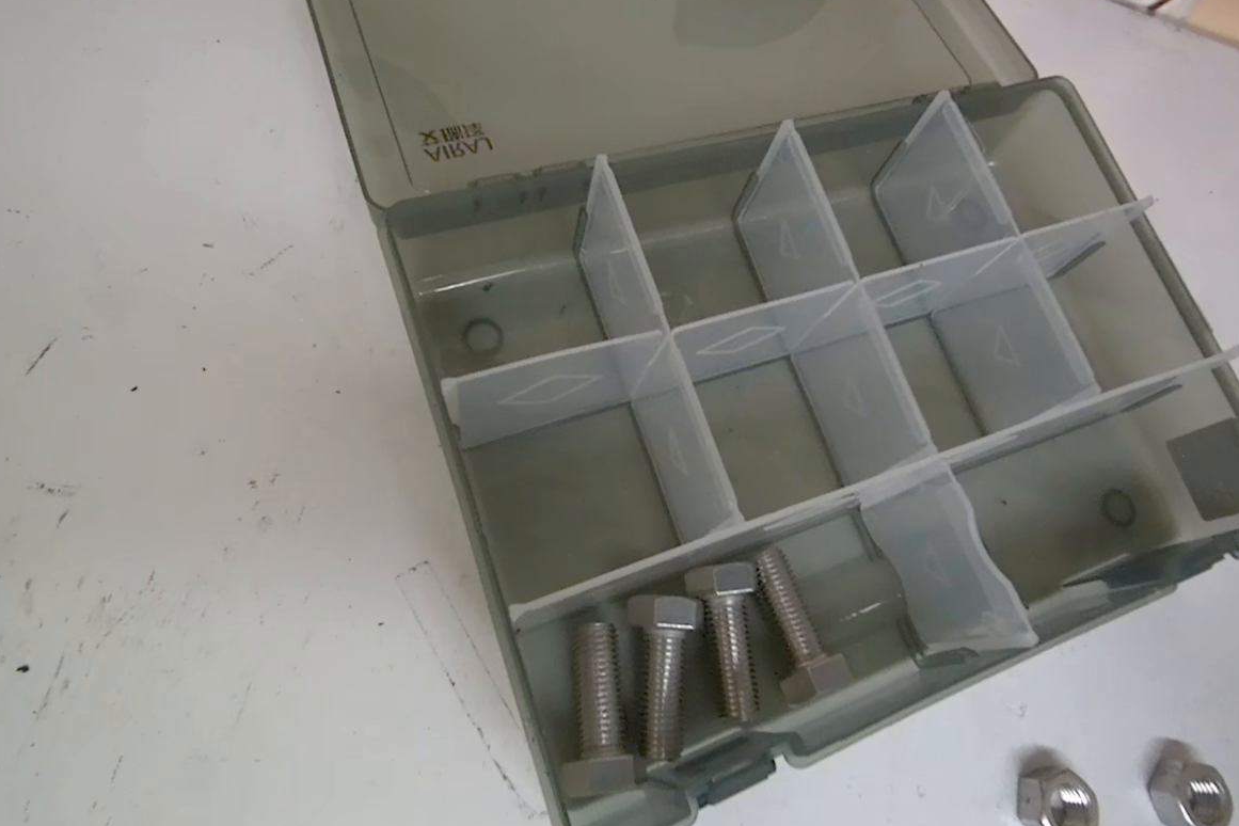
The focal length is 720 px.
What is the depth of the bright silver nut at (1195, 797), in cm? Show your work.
Real size: about 3.0 cm
Edge pixels: (1149, 790), (1232, 804)
Size in pixels = sqrt((1232 - 1149)^2 + (804 - 790)^2) = 84 px
Distance from the camera = focal length * real size / size in pixels = 720 * 3.0 / 84 = 25.7 cm
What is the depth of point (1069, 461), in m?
0.307
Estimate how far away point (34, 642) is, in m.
0.218
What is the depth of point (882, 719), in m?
0.211
